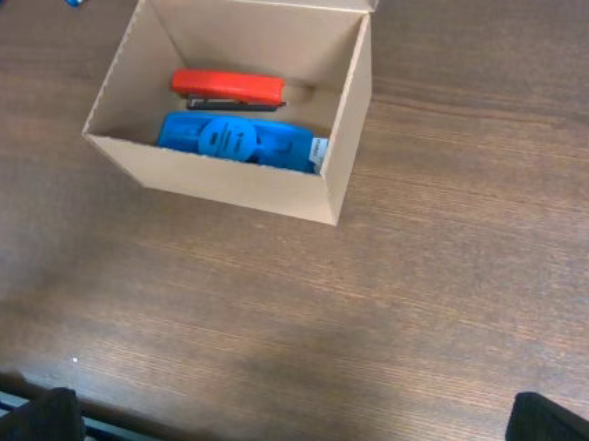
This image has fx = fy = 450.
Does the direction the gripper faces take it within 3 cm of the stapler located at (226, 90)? No
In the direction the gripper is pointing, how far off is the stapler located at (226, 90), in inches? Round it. 14 in
